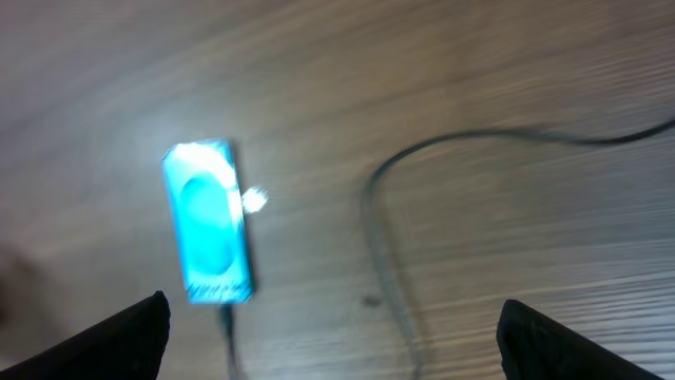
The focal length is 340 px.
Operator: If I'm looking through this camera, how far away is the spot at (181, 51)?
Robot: ~314 mm
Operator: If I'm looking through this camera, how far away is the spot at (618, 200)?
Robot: ~242 mm
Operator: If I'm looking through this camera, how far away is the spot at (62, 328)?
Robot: ~379 mm
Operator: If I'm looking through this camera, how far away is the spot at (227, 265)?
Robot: ~318 mm
